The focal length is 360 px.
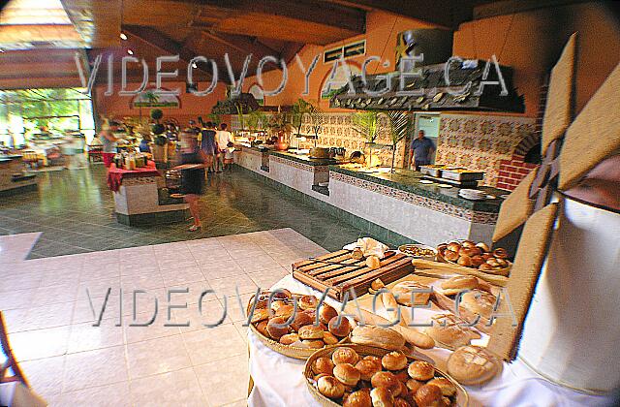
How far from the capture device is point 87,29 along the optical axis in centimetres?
470

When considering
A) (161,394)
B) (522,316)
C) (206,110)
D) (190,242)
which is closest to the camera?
(522,316)

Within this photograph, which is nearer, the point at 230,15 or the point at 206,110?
the point at 230,15

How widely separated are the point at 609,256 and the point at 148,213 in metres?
6.98

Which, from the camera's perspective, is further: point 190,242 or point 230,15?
point 230,15

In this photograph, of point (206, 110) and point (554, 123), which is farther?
point (206, 110)

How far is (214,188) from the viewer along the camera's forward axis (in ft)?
33.3

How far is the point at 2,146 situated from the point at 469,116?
12446 millimetres

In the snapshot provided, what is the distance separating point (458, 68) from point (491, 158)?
1.79m

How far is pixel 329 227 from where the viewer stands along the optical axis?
22.5ft

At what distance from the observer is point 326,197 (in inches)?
303

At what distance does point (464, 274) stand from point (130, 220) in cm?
624

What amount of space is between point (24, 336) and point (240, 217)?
433cm

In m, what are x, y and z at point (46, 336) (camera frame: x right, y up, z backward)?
(-2.41, -1.22, -3.31)

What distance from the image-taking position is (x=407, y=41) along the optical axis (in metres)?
5.48

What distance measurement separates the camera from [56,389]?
106 inches

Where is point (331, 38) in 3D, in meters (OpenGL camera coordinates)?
(0.57, 4.30, -9.43)

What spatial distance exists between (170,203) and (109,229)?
113 cm

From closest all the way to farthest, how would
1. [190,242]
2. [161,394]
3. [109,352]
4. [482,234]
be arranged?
[161,394] < [109,352] < [482,234] < [190,242]

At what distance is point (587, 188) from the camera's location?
1.01 metres

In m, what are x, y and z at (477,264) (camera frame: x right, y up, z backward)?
(0.98, -0.35, -2.12)

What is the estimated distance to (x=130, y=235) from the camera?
20.2ft

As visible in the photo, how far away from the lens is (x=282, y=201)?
351 inches
